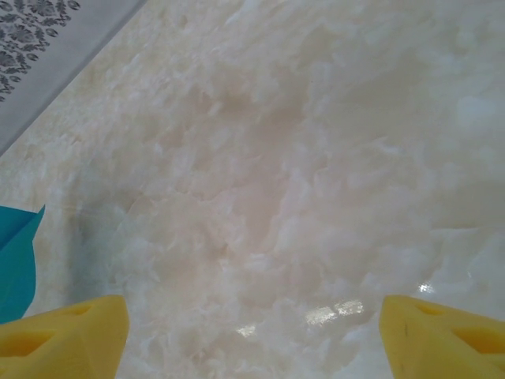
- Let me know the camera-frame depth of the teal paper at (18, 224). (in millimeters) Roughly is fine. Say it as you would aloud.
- Two hundred eighty-nine millimetres.
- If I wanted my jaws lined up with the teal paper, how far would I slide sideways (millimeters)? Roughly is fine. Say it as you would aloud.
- Left two hundred twenty-one millimetres.
